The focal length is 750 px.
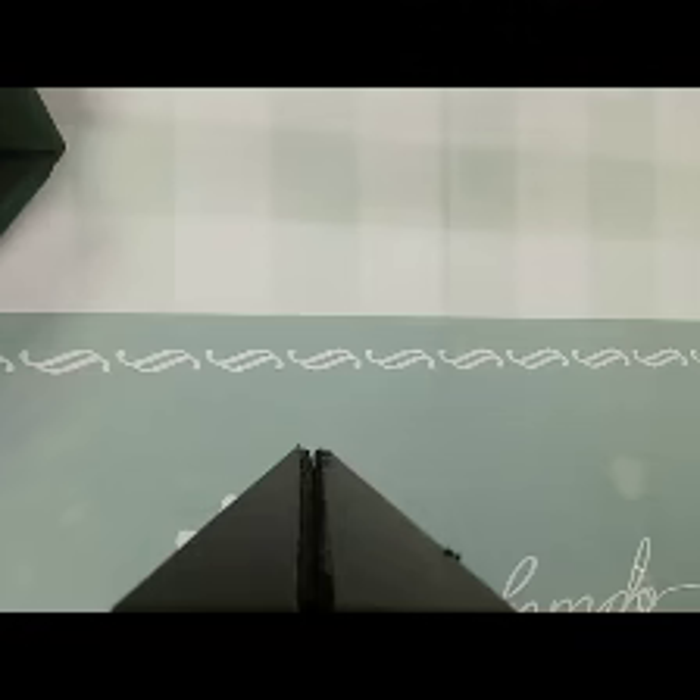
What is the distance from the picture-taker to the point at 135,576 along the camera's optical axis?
29.2cm

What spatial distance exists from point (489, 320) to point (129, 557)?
184 mm

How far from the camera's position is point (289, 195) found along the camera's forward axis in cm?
31.3

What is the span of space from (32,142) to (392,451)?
18.8cm

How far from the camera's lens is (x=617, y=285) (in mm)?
362

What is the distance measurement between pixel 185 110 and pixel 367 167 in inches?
3.11

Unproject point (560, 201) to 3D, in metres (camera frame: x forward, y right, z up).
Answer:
(0.353, 0.110, 0.076)

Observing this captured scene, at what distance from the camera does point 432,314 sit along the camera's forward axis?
332 millimetres

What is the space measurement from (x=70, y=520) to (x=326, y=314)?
0.427ft

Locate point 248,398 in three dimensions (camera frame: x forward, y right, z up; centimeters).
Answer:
(30.6, -3.2, -1.5)

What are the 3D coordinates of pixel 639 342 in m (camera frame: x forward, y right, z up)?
(0.366, 0.153, 0.010)

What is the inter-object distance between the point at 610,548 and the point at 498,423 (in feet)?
0.283

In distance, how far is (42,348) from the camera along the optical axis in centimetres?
28.2

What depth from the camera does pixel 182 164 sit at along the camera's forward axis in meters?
0.299

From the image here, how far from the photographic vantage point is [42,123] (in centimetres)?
26.7

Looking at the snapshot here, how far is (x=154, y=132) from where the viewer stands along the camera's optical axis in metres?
0.296

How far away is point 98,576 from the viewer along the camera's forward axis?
287mm

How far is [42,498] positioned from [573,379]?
23.9 cm
